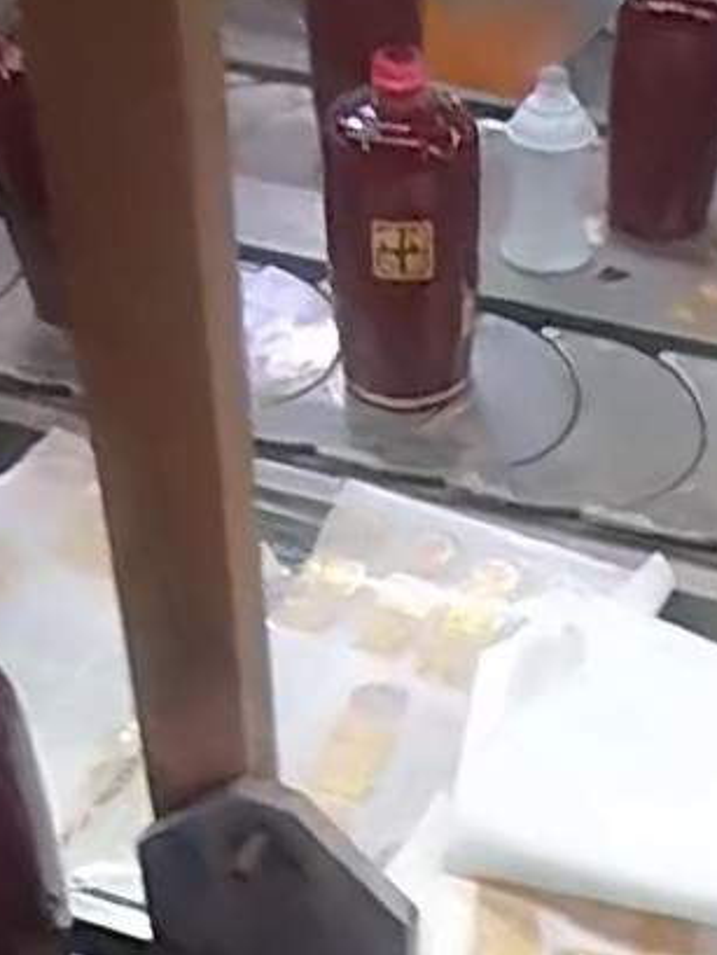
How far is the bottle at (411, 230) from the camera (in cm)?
73.4
